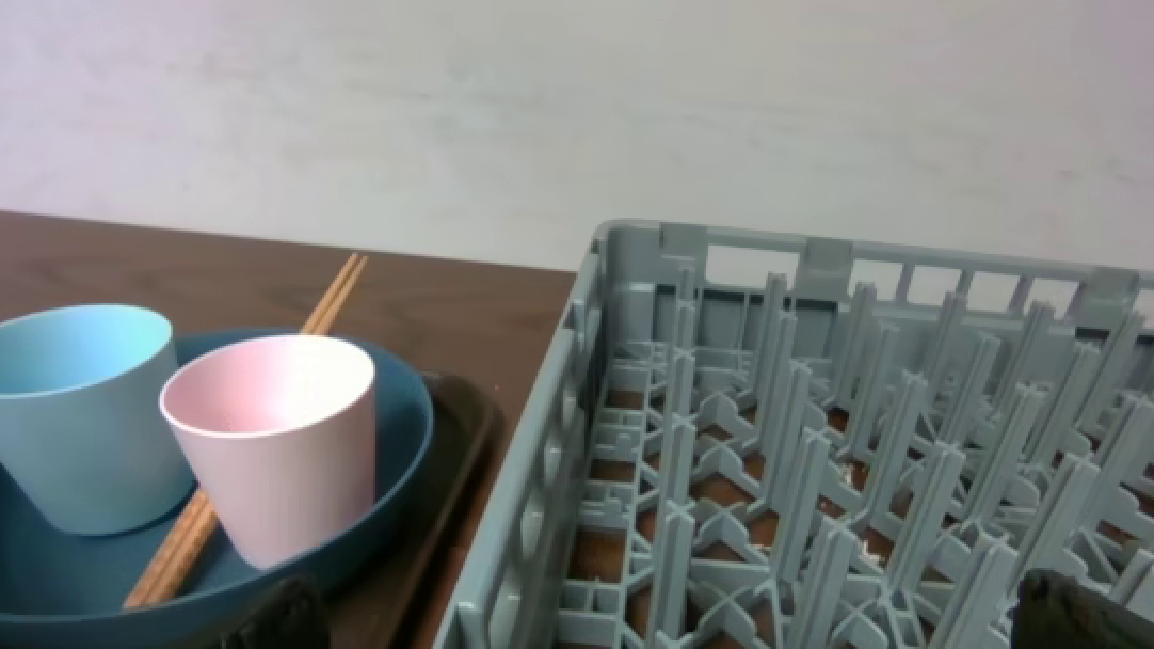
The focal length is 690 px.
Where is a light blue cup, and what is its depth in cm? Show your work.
Position in the image: (75, 361)
Edges: (66, 307), (95, 534)
Span in pixels = sqrt((95 - 66)^2 + (534 - 307)^2) = 229 px
Physical span ≈ 10.2 cm
Distance = focal length * physical span / span in pixels = 690 * 10.2 / 229 = 30.7 cm
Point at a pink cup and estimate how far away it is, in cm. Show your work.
Position in the image: (269, 406)
Edges: (244, 342), (341, 529)
Span in pixels = sqrt((341 - 244)^2 + (529 - 342)^2) = 211 px
Physical span ≈ 9.2 cm
Distance = focal length * physical span / span in pixels = 690 * 9.2 / 211 = 30.1 cm
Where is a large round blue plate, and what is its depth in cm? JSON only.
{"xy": [56, 577], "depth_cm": 28.5}
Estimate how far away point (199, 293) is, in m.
0.53
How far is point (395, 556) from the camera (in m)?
0.32
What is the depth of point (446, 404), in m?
0.42
